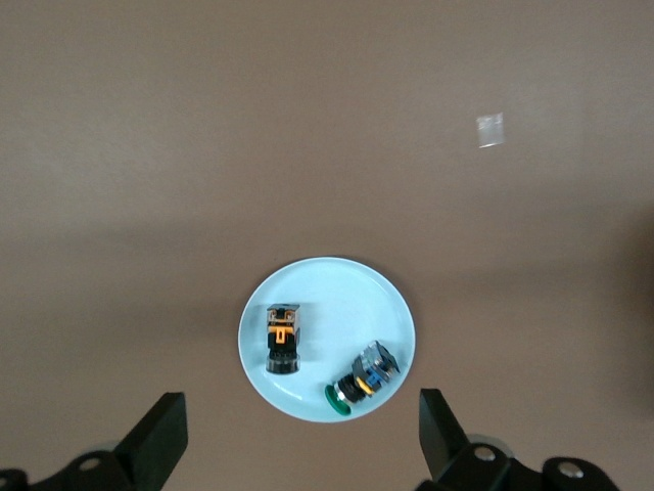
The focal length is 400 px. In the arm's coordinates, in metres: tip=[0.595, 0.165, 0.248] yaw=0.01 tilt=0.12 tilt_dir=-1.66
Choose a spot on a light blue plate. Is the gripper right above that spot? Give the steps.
Light blue plate: pixel (351, 307)
Spot straight below the gripper: (322, 262)
Gap right in the image ≈ 0.028 m
Gap up in the image ≈ -0.052 m
Image right, in the arm's axes = (cos(yaw), sin(yaw)) = (cos(0.01), sin(0.01)) = (1.000, 0.010)
Image up, in the arm's axes = (-sin(yaw), cos(yaw)) = (-0.010, 1.000)
Move = gap right · image right + gap up · image up = 0.028 · (1.000, 0.010) + (-0.052) · (-0.010, 1.000) = (0.029, -0.052) m
New position = tip + move = (0.595, 0.165) + (0.029, -0.052) = (0.624, 0.113) m
Distance to move = √(0.029² + (-0.052)²) = 0.060 m
Lined up (within 0.02 m)? 0.060 ≥ 0.02, so no
